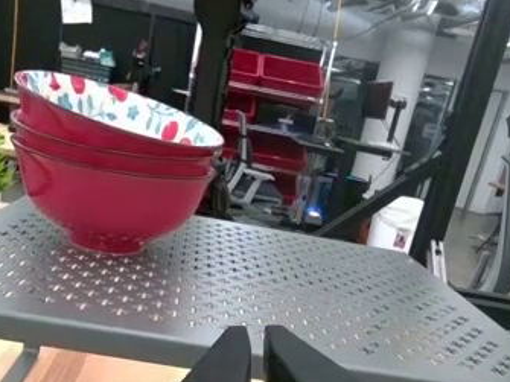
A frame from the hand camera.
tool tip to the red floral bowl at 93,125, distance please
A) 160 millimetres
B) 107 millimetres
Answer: A
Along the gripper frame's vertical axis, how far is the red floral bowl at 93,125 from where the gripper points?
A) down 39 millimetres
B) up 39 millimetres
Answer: B
